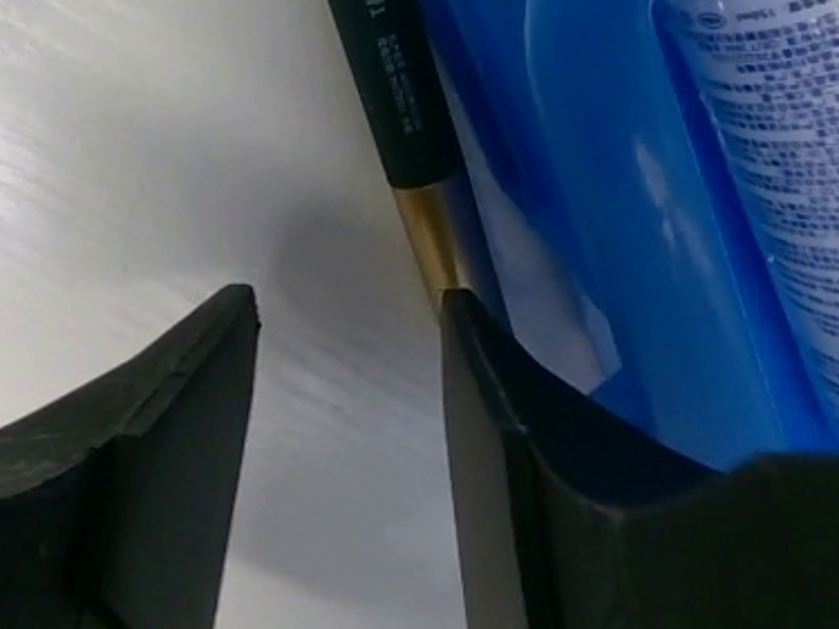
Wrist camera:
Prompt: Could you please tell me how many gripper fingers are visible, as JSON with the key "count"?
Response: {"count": 2}

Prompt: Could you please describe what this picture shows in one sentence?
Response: A gripper with two dark fingers is close to a pale surface, where a dark handle with a metallic section lies beside a blue plastic object and an item covered in small print.

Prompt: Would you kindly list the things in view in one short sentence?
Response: In view are two dark gripper fingers, a dark stick-like object with a gold-coloured metallic band, a blue plastic object, and a white item with printed text, on a pale surface.

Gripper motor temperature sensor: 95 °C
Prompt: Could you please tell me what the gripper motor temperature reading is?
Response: The gripper motor temperature reading is 95 °C.

Prompt: Do we move right or left to line up with the blue bin @ column 585, row 45?
Response: right

